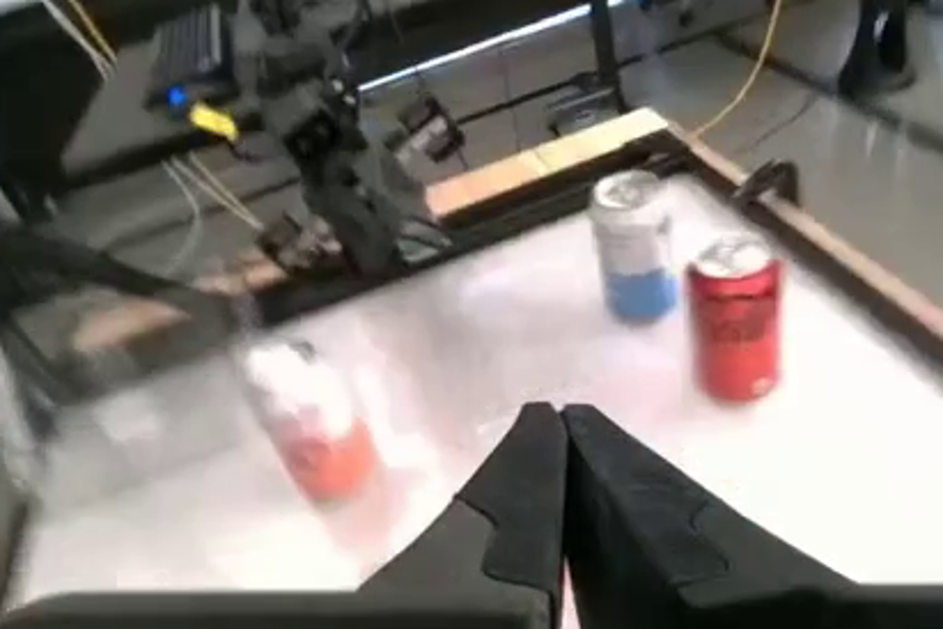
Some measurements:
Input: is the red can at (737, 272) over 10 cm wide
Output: nope
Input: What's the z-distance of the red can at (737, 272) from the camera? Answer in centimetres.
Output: 50.0 cm
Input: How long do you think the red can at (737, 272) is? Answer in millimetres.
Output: 125 mm
